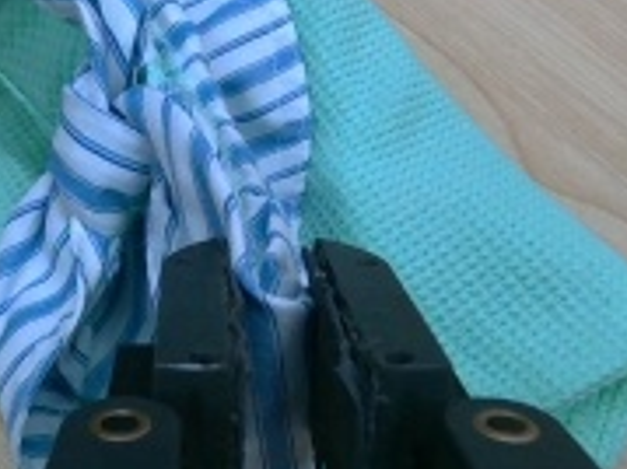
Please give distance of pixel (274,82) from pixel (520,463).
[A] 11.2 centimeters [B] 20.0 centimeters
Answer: A
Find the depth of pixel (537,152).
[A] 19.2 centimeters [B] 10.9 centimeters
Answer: A
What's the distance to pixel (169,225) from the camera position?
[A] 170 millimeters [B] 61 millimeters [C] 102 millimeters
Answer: C
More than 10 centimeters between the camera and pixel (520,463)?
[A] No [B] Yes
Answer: A
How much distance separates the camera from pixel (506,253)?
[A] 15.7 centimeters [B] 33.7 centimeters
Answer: A
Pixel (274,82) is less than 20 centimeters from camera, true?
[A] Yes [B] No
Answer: A
